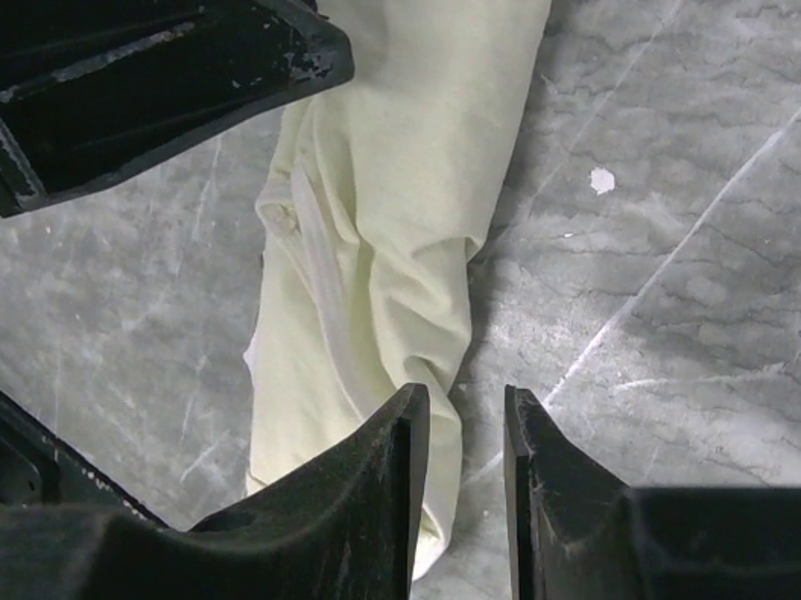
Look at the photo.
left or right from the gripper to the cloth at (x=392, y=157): left
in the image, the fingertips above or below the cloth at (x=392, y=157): below
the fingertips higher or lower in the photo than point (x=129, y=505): higher
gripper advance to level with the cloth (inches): 2.7
